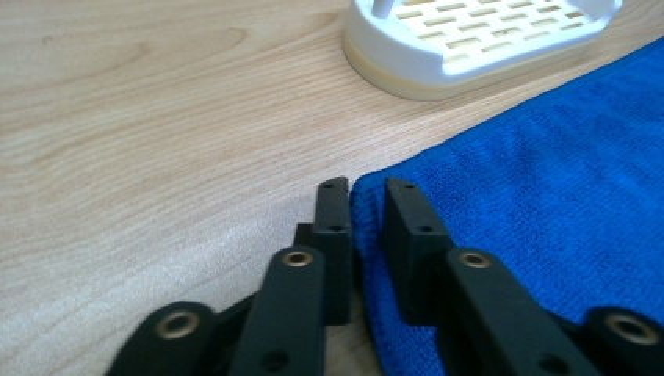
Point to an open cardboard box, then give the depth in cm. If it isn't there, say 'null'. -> null
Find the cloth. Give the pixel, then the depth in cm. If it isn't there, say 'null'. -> [550, 179], 12.8 centimeters
